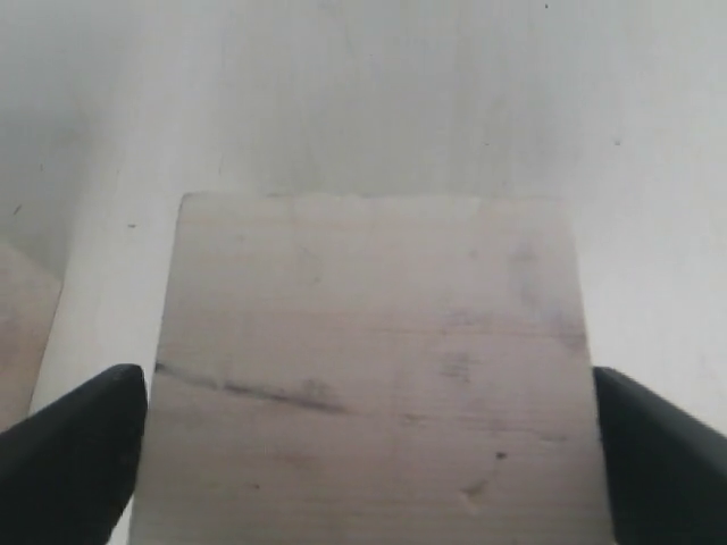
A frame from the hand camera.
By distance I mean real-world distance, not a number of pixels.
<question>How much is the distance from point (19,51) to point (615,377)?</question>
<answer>About 0.243 m, straight-line.</answer>
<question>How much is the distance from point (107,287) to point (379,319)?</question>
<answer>About 0.126 m, straight-line.</answer>
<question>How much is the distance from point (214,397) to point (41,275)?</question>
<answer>About 0.116 m, straight-line.</answer>
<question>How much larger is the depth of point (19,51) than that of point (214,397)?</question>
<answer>0.129 m farther.</answer>
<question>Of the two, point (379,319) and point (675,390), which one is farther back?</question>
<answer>Point (675,390) is the more distant one.</answer>
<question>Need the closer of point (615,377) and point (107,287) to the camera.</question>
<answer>The nearer one is point (615,377).</answer>
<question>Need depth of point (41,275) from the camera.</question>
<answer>About 0.181 m from the camera.</answer>
